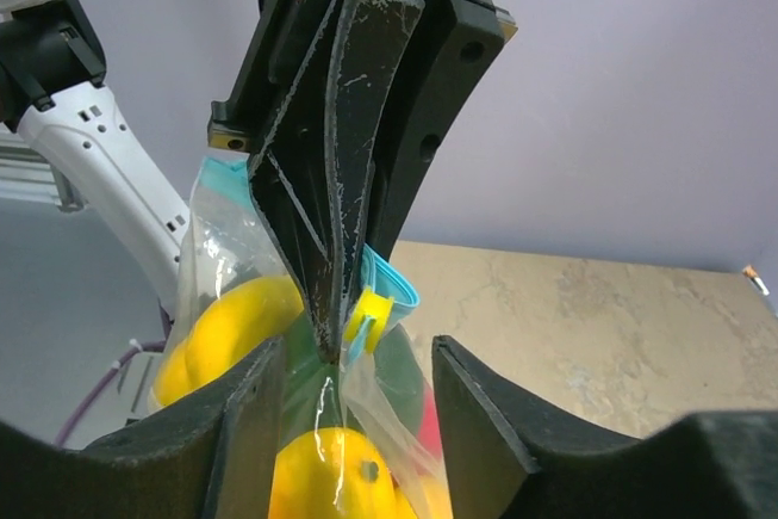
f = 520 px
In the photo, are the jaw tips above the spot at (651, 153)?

No

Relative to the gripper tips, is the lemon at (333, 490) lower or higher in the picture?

Lower

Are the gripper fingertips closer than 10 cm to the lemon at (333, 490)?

Yes

